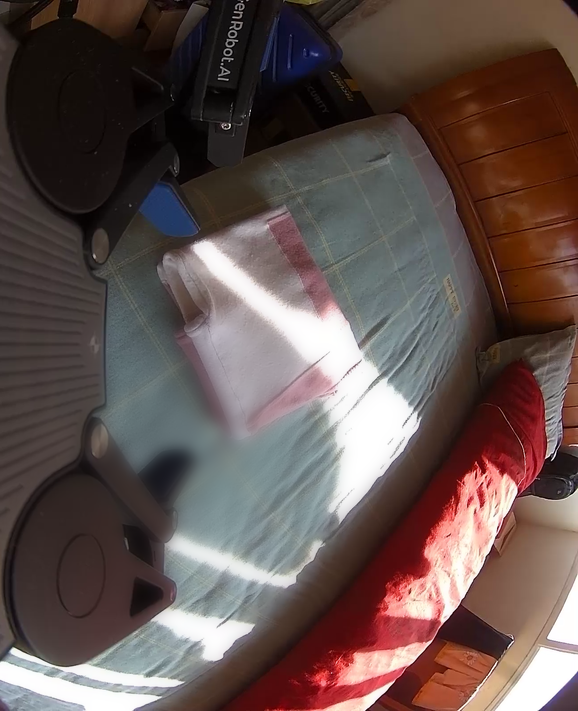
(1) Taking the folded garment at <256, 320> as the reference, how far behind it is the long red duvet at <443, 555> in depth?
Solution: 177 millimeters
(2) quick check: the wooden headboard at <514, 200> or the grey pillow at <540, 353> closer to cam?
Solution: the wooden headboard
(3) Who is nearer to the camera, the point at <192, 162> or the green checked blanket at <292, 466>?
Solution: the green checked blanket at <292, 466>
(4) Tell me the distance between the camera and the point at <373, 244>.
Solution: 597 millimeters
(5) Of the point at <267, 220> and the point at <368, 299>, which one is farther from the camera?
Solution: the point at <368, 299>
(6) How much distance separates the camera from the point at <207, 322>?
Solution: 353 millimeters
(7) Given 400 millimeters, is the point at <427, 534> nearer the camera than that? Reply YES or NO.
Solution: NO
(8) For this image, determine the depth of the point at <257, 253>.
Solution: 427 millimeters
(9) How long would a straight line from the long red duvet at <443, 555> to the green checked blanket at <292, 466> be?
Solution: 493 millimeters
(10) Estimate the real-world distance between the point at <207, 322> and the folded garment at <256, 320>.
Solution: 82 millimeters
